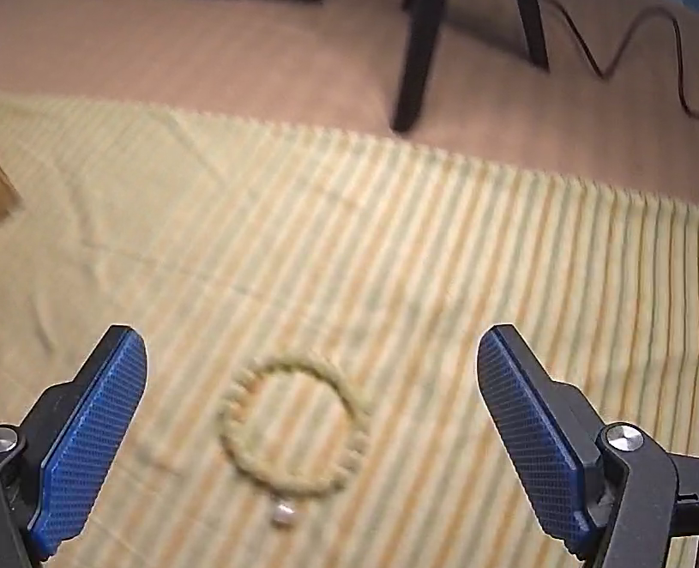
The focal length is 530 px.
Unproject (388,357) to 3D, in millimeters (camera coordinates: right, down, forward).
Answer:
(16, 30, 216)

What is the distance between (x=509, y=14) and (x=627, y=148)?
144mm

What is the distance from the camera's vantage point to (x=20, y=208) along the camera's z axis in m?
0.25

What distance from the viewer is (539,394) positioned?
0.09m

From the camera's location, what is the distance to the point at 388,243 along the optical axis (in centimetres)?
24.2

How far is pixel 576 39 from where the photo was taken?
1.062ft

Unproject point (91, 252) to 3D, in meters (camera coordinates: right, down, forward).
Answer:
(-0.128, -0.012, 0.240)

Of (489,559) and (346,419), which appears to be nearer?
(489,559)

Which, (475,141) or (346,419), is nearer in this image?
(346,419)

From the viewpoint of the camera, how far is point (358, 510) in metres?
0.18

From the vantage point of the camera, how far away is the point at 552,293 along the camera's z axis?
8.96 inches

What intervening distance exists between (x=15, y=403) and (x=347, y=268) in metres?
0.17

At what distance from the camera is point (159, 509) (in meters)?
0.18

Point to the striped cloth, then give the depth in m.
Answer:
(581, 274), 0.232 m

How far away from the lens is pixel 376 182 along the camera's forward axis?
259mm

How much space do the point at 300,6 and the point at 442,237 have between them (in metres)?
0.22

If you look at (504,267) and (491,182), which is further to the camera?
(491,182)

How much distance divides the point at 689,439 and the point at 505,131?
0.19 m
